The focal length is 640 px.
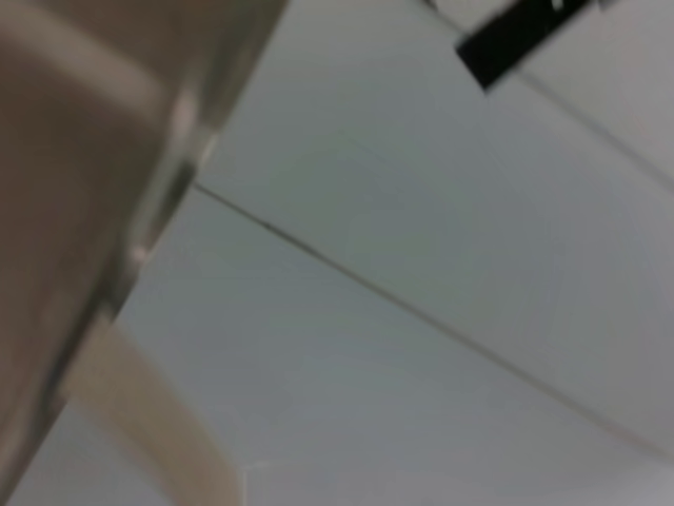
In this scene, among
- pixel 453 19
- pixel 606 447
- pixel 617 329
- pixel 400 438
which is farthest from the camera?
pixel 453 19

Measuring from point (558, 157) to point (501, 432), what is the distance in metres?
0.350

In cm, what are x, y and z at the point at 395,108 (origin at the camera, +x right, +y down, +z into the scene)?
(5.2, -14.9, 64.9)

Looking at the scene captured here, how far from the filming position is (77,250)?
1.412ft

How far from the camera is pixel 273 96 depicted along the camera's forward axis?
58.0 cm

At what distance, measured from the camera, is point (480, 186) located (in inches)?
25.72

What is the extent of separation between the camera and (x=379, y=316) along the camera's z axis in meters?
0.524

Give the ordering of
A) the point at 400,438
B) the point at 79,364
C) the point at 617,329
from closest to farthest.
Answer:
the point at 79,364 < the point at 400,438 < the point at 617,329

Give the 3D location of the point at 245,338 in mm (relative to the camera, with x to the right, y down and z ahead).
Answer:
(-71, 61, 462)

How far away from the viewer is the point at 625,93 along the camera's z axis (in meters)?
0.755

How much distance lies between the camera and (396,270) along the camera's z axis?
0.553 meters

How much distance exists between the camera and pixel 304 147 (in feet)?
1.869

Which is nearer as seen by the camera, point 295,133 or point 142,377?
point 142,377

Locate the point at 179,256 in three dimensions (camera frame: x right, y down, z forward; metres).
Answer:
(-0.120, 0.002, 0.468)

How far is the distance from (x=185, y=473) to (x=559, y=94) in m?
0.618

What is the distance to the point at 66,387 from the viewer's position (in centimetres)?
39.6

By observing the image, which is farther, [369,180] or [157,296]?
[369,180]

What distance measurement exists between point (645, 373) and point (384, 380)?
0.982ft

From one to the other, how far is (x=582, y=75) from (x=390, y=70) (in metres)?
0.246

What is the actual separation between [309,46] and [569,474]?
0.459 metres

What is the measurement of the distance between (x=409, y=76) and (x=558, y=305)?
0.928 ft

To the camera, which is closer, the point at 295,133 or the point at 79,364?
the point at 79,364

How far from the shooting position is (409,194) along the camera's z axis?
1.974ft
